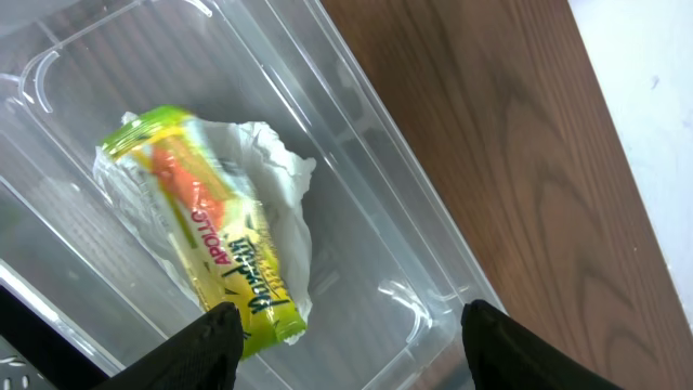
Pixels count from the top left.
Tell me if pixel 618,329 is beyond 90 cm from the camera. Write 1 for yes and 0 for no.
0
i need the depth for pixel 504,21
(in cm)
28.8
Taking depth into account, what's the distance between pixel 55,220 and pixel 439,190? (in cm)
24.9
Need the camera-distance difference: pixel 545,24 minus pixel 55,220. (in cm)
11.3
Depth to pixel 439,190, please. (in cm)
28.0
Judging from the image, how far is pixel 273,278 from pixel 504,21? (in cm)
27.3
How far does pixel 280,65 lie from the point of view of this shot? (in cm)
22.3
